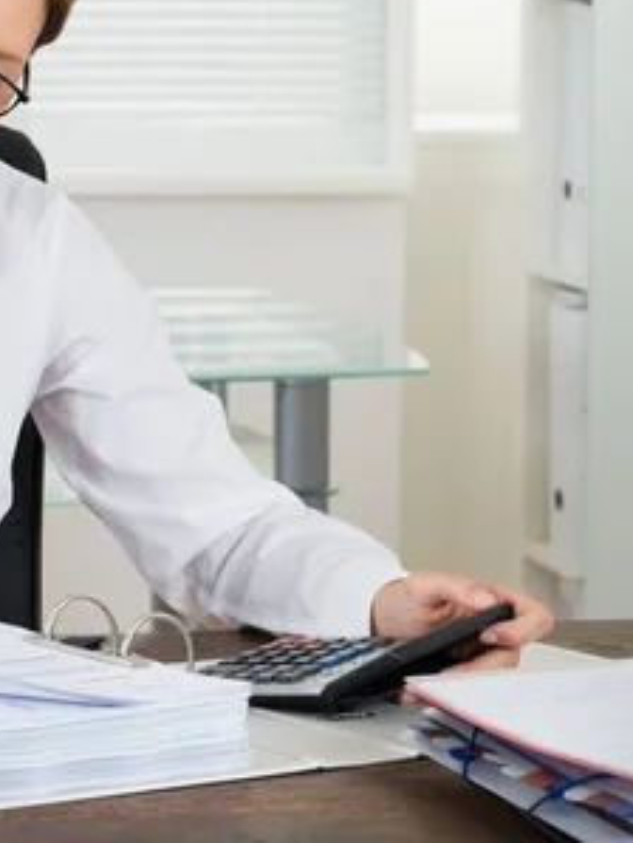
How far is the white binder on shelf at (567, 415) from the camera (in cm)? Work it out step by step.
Endpoints: (567, 289), (567, 576)
Actual size: about 31.4 cm
Size in the image = 576 - 289 = 287 px
Focal length: about 4680 px
Distance from the camera = focal length * actual size / size in the image = 4680 * 31.4 / 287 = 512.0 cm
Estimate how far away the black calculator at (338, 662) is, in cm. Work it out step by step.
Endpoints: (201, 668), (510, 620)
Actual size: about 16.5 cm
Size in the image = sqrt((510 - 201)^2 + (668 - 620)^2) = 313 px
Distance from the camera = focal length * actual size / size in the image = 4680 * 16.5 / 313 = 246.7 cm
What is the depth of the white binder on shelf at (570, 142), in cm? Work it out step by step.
Endpoints: (576, 0), (569, 284)
Actual size: about 30.8 cm
Size in the image = sqrt((576 - 569)^2 + (284 - 0)^2) = 284 px
Distance from the camera = focal length * actual size / size in the image = 4680 * 30.8 / 284 = 507.5 cm
